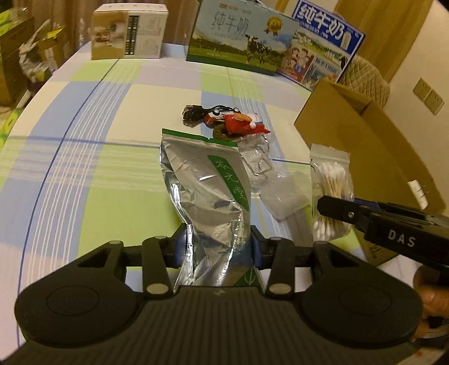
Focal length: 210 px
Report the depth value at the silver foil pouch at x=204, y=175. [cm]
14.7 centimetres
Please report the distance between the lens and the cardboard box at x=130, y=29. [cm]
35.9 centimetres
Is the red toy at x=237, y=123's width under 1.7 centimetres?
no
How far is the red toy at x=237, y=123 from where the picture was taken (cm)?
30.4 centimetres
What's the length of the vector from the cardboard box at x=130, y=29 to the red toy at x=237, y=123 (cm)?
35.3 centimetres
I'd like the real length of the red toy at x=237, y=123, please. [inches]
2.5 inches
